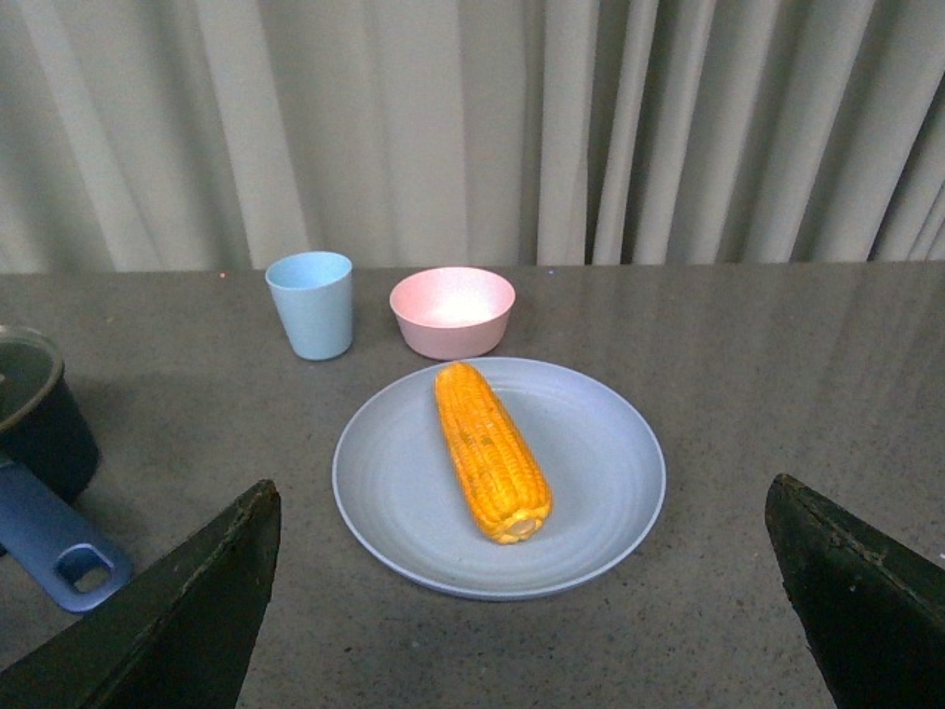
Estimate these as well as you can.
Is the plate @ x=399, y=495 to the gripper's left or to its right?
left

how about the plate, up or down from the gripper's centerline in the gripper cam?
down

Does the corn lie closer than 0.2 meters to the tips of the claw?
nope

how much further forward from the jaw tips to the plate
(Unit: meters)
0.225 meters

